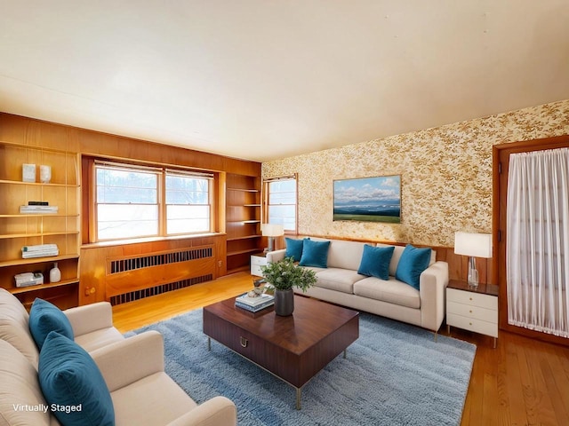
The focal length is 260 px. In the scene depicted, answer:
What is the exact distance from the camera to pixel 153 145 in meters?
4.10

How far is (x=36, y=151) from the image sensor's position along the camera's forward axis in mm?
3225

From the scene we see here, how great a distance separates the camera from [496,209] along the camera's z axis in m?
3.01

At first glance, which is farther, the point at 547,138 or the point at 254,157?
the point at 254,157

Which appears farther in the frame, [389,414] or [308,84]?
[308,84]

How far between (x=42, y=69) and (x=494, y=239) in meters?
4.70

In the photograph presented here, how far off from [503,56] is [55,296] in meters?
5.32

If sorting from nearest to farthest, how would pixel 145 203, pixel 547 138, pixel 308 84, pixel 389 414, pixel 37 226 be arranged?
pixel 389 414 → pixel 308 84 → pixel 547 138 → pixel 37 226 → pixel 145 203

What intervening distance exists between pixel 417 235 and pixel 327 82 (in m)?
2.54

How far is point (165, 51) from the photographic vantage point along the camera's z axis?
1.79m

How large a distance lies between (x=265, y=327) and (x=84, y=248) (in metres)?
2.83

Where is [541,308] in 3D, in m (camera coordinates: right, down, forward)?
(2.75, 1.02, 2.75)

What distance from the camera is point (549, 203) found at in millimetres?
2705

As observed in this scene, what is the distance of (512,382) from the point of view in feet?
6.74

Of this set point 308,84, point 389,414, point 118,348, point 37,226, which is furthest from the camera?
point 37,226

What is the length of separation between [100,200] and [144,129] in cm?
131

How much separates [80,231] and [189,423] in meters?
3.42

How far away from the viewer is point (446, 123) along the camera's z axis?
329 centimetres

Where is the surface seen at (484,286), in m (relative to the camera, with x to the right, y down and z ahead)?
(2.19, 0.80, 2.82)

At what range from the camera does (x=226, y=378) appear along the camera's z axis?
2.07m

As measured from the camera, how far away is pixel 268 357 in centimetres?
190

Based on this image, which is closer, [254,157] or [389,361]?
[389,361]

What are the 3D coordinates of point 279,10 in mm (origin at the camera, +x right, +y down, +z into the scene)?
(-27, -1138, 1441)
